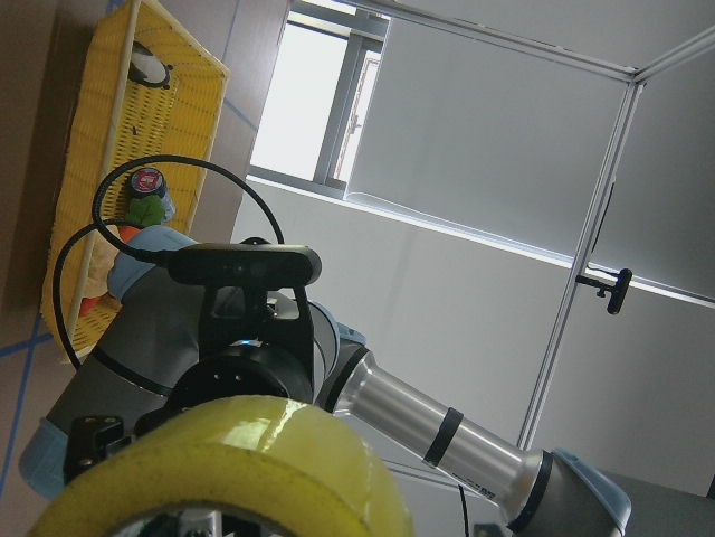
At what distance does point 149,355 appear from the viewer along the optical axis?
0.37 m

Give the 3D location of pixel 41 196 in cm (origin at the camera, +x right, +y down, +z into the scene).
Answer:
(-32.4, -7.6, 53.1)

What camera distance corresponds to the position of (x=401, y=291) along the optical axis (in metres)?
2.34

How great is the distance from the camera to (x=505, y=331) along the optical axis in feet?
7.67

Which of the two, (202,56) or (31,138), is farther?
(202,56)

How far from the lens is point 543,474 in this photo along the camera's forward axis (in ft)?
1.99

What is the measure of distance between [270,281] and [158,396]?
0.15 m

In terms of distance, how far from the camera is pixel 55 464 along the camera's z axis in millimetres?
363

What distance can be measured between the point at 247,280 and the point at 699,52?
1.16 metres

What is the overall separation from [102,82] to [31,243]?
0.18 metres

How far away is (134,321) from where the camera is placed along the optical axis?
37.3 centimetres

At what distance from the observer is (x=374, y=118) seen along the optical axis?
2.28 metres

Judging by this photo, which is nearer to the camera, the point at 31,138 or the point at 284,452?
the point at 284,452

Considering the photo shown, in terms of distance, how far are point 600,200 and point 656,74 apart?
311 millimetres

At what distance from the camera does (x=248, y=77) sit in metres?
1.12

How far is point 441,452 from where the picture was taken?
647 millimetres

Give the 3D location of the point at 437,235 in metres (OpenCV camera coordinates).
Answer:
(0.352, -0.155, 2.288)

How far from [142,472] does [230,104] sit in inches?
39.80

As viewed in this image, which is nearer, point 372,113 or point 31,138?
point 31,138

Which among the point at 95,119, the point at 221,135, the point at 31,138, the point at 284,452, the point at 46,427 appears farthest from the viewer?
the point at 221,135

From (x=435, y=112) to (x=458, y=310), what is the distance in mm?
879

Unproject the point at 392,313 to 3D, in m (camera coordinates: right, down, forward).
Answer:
(0.160, 0.196, 2.359)

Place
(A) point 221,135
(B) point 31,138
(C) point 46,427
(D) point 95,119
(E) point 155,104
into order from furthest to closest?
(A) point 221,135 > (E) point 155,104 > (D) point 95,119 > (B) point 31,138 > (C) point 46,427
